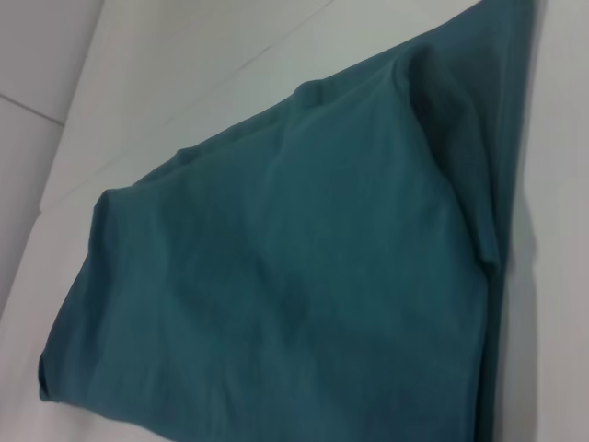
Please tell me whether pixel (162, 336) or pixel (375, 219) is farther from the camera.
Pixel (162, 336)

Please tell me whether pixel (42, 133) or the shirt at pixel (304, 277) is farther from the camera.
Pixel (42, 133)

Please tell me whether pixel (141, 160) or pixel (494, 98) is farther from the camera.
Pixel (141, 160)

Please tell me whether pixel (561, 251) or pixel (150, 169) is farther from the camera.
Pixel (150, 169)

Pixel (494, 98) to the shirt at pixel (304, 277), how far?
15.0cm

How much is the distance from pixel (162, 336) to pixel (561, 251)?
31.1cm

